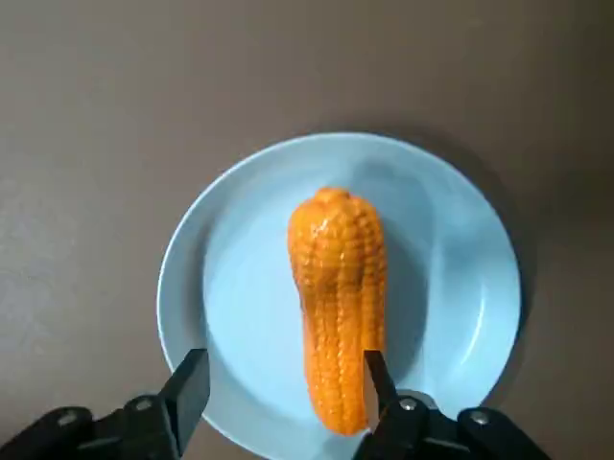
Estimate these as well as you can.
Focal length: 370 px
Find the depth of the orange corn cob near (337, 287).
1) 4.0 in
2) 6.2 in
2)
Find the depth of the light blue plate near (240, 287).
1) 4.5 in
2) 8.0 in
2)
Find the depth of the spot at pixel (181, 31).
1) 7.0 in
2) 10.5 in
1)
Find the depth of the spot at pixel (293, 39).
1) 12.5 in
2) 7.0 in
2)
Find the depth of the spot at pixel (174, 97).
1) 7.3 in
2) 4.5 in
1)
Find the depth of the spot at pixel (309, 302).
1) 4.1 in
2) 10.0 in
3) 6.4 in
3)
